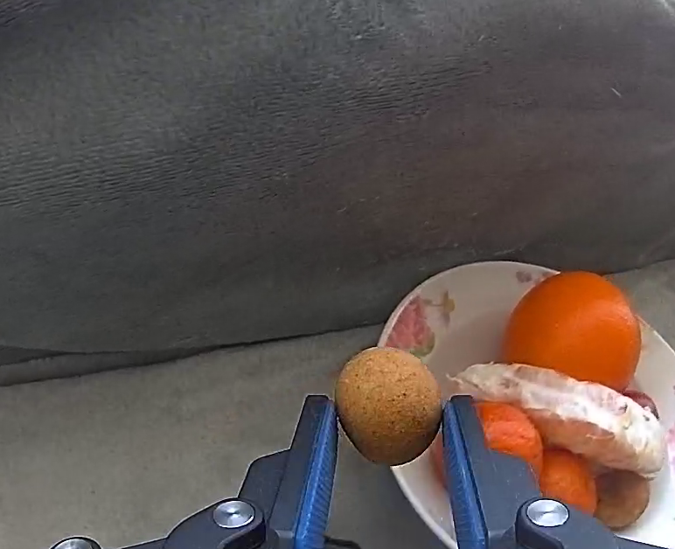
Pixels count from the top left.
Can you see whether the brown fruit seen at (388, 406) or the surface at (459, 303) is farther from the camera? Tell me briefly. The more distant is the surface at (459, 303).
Tell me how far into the scene the surface at (268, 244) sits, measured from the camera. Roughly is fine. Tell me briefly. It's about 198 mm away.
Along the viewing direction, how far away is the surface at (52, 421)? Roughly is fine. Tell me briefly. That's 195 mm.
i need the depth for the surface at (153, 329)
Roughly is fine. Tell me briefly. The surface at (153, 329) sits about 213 mm away.
What's the depth of the surface at (188, 462) in this frame? Roughly is fine. Tell me briefly. Roughly 198 mm from the viewpoint.
Is the camera closer to the surface at (276, 322) than to the surface at (59, 476)? No.
